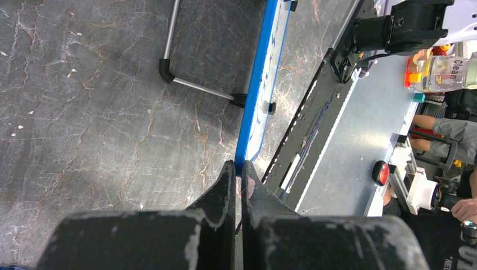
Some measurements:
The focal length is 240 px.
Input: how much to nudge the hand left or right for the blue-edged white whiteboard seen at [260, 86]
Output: right by 13 mm
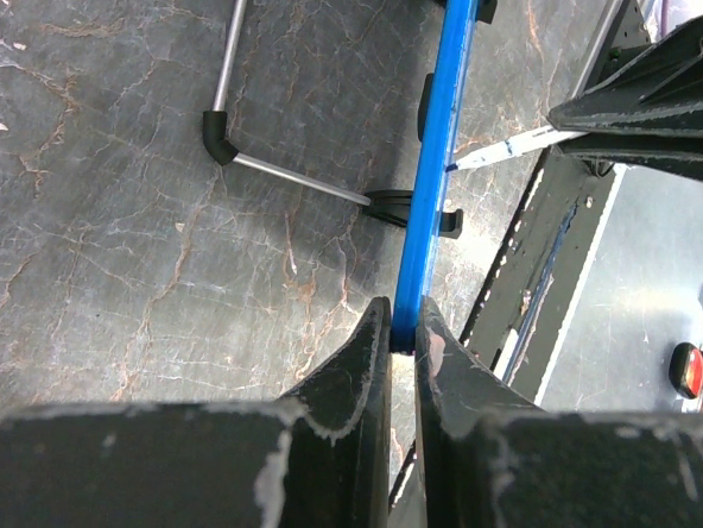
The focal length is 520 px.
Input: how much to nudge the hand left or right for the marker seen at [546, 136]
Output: right by 67 mm
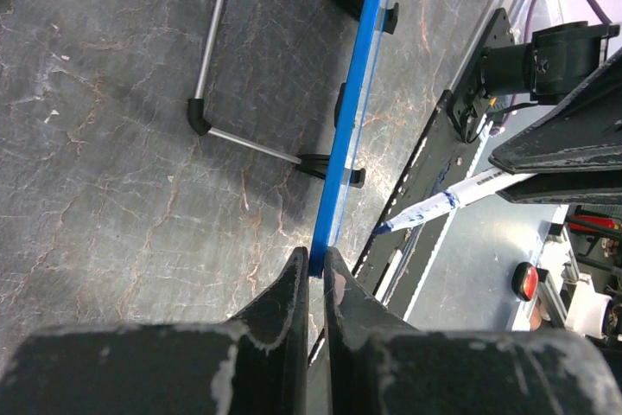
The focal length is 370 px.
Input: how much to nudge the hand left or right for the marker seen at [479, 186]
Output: right by 64 mm
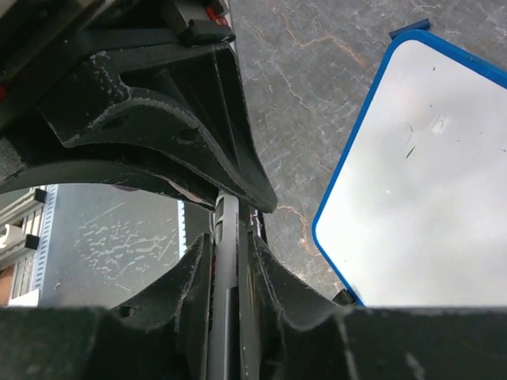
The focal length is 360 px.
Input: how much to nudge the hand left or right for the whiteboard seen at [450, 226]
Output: right by 140 mm
